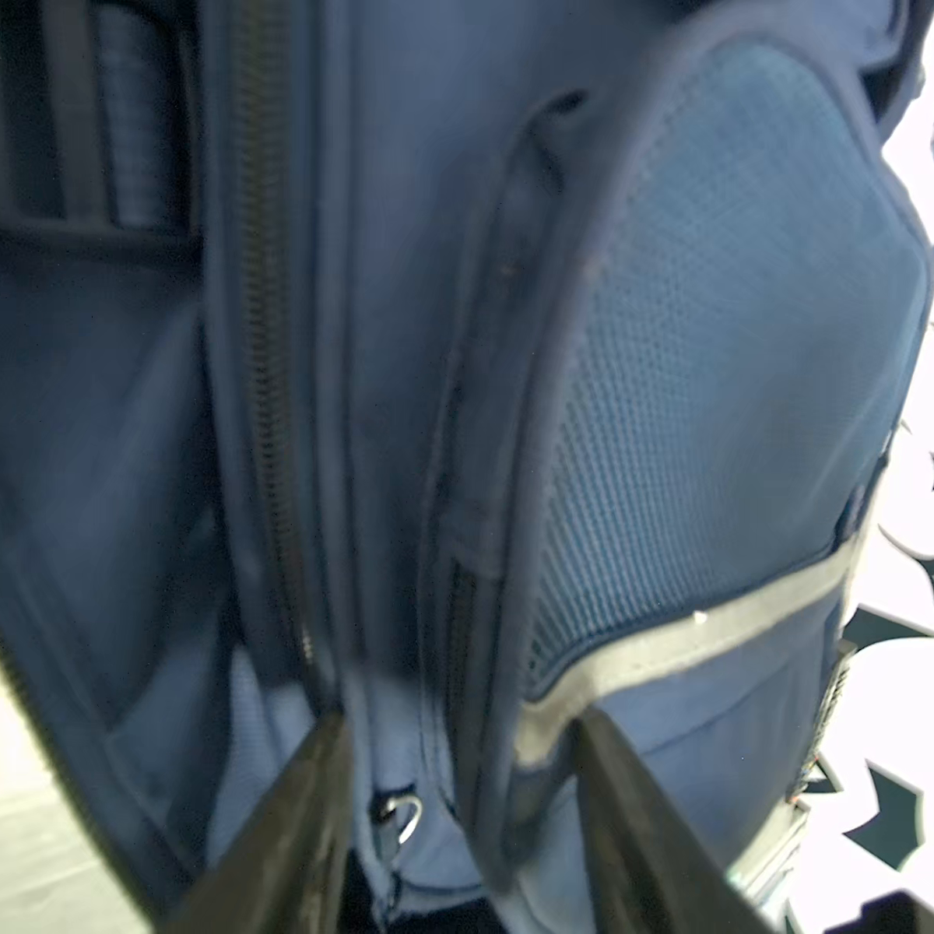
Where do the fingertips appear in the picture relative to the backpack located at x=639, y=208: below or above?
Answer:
below
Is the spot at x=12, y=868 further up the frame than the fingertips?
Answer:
no
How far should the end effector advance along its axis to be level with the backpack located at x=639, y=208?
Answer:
12mm
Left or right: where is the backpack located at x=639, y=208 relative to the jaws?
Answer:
right
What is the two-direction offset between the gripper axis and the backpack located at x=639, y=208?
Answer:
right by 24mm / up by 84mm
